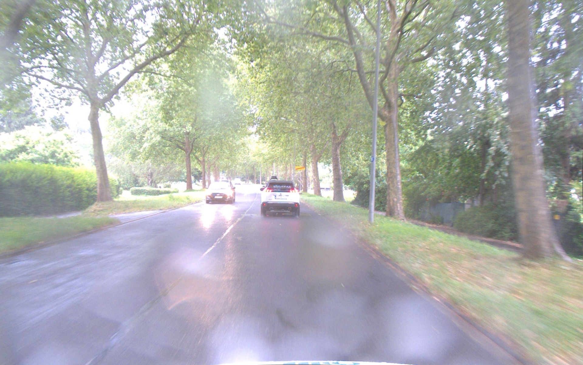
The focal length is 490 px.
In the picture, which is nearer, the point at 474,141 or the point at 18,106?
the point at 474,141

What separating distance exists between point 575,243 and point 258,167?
12580 mm

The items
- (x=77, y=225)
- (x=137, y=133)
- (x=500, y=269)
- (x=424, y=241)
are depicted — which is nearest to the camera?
(x=500, y=269)

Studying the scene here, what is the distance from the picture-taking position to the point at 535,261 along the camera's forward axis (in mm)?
8415

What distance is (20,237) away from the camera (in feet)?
36.0

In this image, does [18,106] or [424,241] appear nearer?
[424,241]

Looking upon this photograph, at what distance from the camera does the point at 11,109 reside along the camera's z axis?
2725 centimetres

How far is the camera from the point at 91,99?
1031 inches

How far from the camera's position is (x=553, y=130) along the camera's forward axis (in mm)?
21892

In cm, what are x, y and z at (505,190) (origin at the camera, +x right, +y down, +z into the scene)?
(1056, 55, 2481)

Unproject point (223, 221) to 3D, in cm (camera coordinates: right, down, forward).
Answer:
(-267, 148, 1798)

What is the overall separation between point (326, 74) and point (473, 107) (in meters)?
9.78

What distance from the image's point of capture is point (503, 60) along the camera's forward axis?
17626 mm

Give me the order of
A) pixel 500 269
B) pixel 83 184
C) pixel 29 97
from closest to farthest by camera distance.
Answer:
pixel 500 269 < pixel 29 97 < pixel 83 184

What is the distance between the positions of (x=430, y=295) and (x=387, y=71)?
1365cm

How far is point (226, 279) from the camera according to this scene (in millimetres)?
7625

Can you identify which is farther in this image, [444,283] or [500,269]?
[500,269]

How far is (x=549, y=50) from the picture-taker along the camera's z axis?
11305 mm

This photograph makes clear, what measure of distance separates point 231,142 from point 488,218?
52937 millimetres

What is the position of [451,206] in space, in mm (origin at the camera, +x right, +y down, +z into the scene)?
(9691, 1604, 30676)

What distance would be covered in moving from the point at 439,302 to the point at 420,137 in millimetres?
19316

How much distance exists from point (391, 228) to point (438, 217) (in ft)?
62.4

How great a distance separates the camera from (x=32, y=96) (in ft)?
91.8
